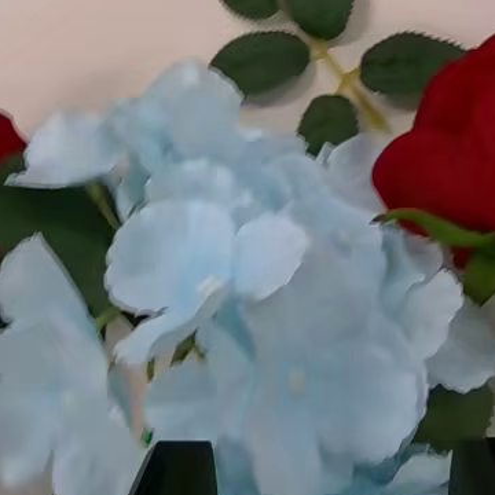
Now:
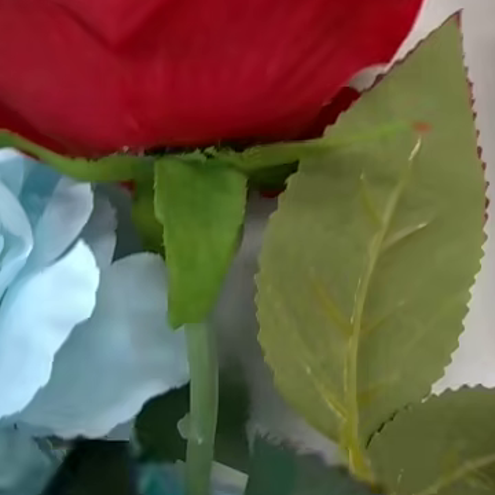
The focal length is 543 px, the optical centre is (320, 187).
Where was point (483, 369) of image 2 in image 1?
out of view
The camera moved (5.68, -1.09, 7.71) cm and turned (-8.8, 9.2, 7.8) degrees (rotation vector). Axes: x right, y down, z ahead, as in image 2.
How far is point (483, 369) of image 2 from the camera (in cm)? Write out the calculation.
Match in image 1: out of view, so can't triangulate
Depth by eye ≈ 12.4 cm
